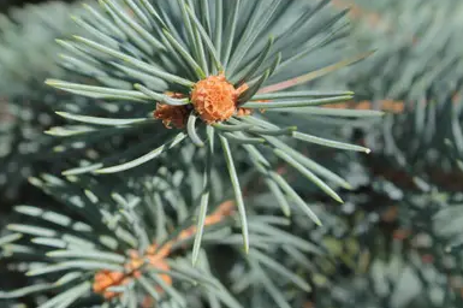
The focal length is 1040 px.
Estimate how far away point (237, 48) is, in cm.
15.1
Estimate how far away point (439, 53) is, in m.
0.200
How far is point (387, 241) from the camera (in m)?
0.199
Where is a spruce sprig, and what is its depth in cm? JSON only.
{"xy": [208, 69], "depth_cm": 15.2}
